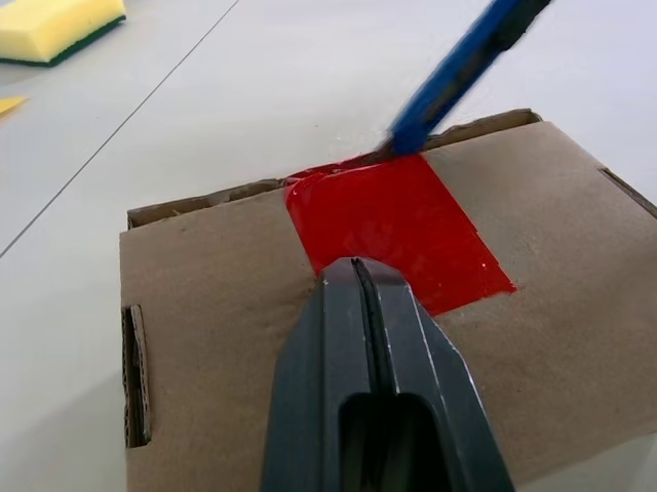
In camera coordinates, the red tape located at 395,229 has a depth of 12.0 cm.
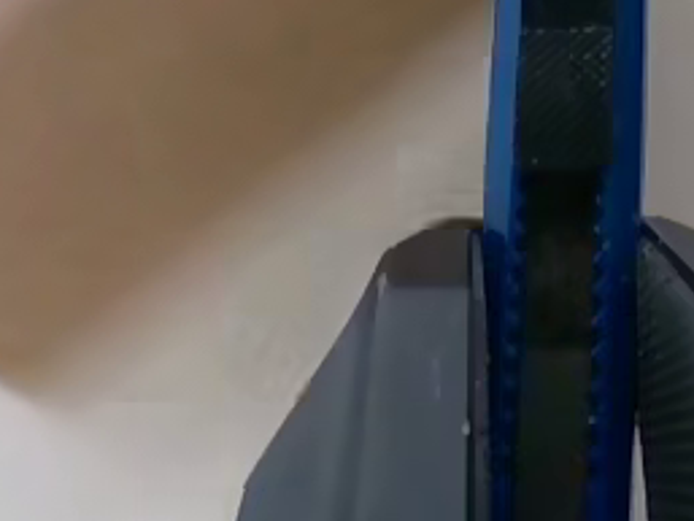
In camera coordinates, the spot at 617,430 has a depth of 8.6 cm.
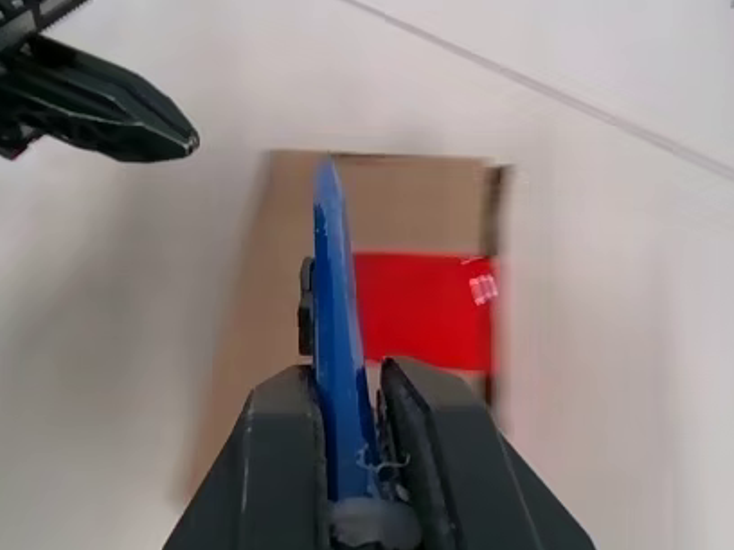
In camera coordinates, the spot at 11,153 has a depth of 27.2 cm.
